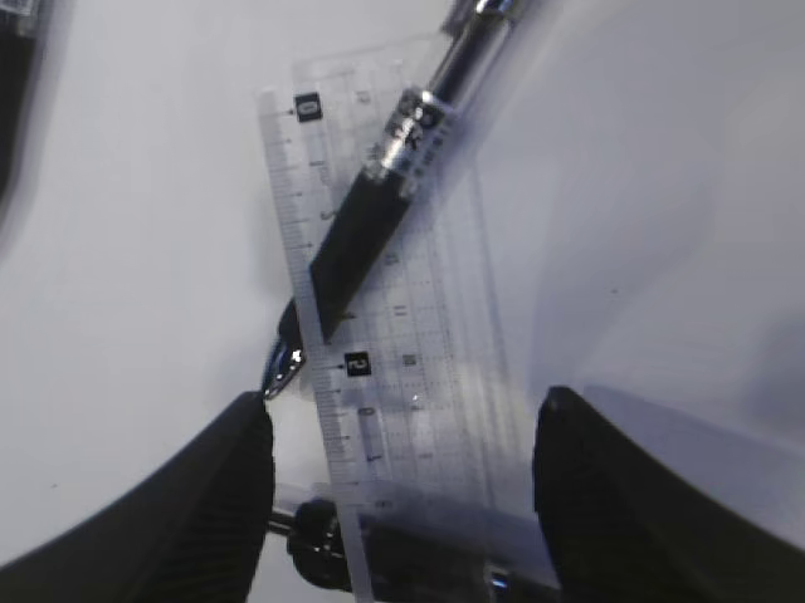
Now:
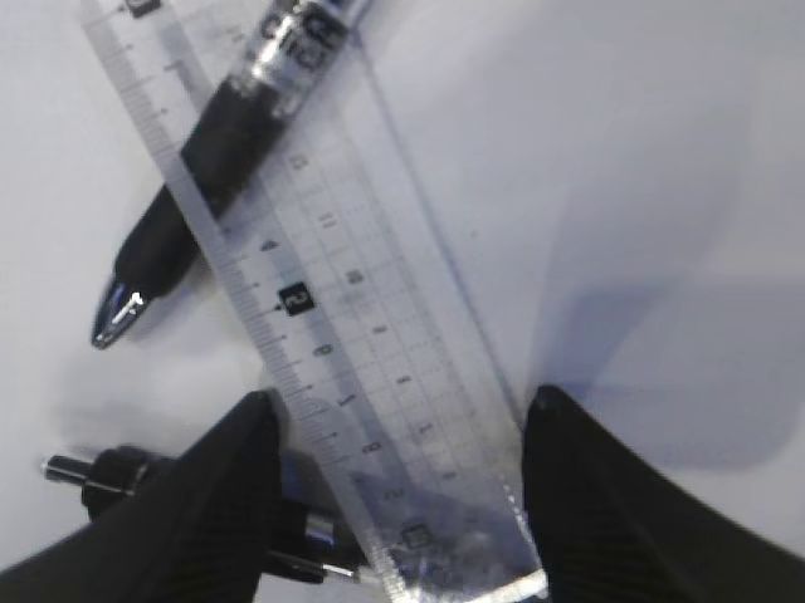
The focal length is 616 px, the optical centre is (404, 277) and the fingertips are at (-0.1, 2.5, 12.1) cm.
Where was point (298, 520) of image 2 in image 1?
[458, 563]
